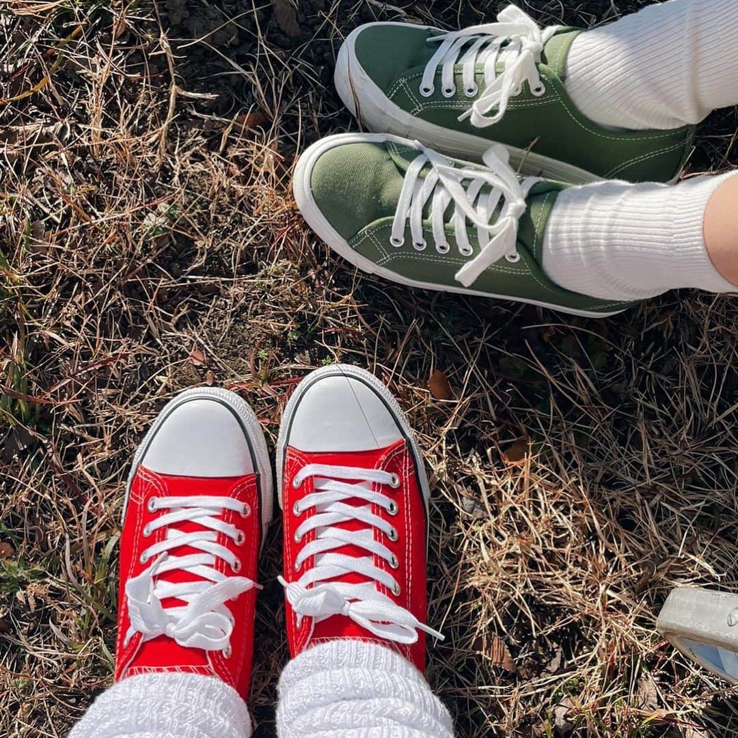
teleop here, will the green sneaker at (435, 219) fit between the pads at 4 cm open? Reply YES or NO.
NO
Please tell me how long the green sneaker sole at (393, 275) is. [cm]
roughly 23.7 cm
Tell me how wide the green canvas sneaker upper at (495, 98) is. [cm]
roughly 9.8 cm
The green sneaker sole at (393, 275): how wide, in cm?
roughly 9.4 cm
